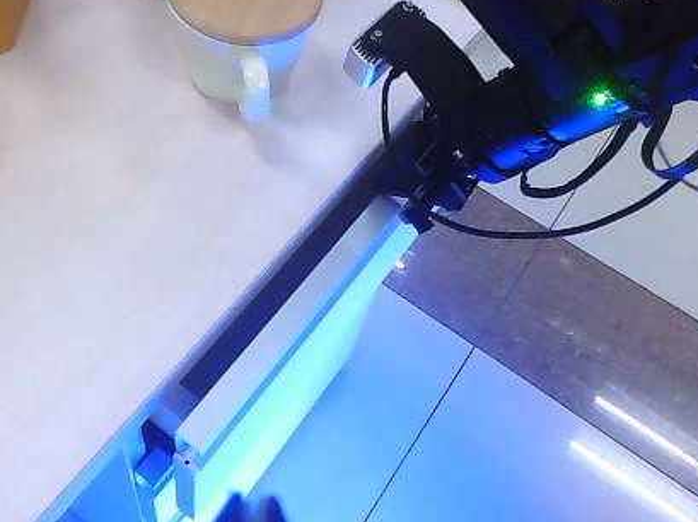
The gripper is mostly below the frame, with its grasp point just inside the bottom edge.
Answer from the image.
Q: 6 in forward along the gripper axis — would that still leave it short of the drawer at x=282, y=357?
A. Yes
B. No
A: A. Yes
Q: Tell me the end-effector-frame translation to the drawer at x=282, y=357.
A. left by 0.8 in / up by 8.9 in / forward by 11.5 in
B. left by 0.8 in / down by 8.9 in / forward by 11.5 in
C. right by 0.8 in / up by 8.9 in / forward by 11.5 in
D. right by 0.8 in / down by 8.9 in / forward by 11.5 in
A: B. left by 0.8 in / down by 8.9 in / forward by 11.5 in
